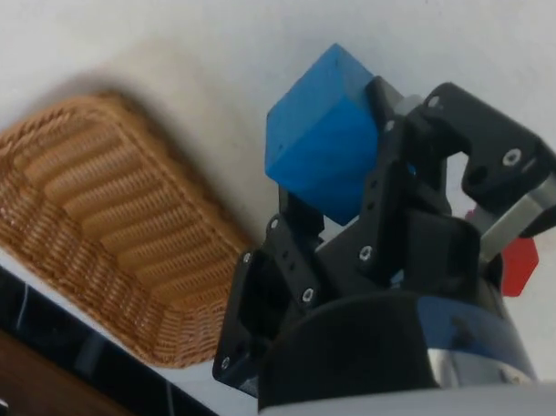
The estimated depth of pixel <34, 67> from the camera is 42.1 centimeters.
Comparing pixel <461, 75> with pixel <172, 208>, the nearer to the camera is pixel <461, 75>.
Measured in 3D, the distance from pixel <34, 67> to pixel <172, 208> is 15.4 centimeters.
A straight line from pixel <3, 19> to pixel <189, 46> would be 13.2 centimeters long.
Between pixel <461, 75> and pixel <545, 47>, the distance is 5.3 centimeters.
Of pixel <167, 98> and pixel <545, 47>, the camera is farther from pixel <167, 98>.
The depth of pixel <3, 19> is 39.5 centimeters.
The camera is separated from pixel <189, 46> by 39.3 centimeters.
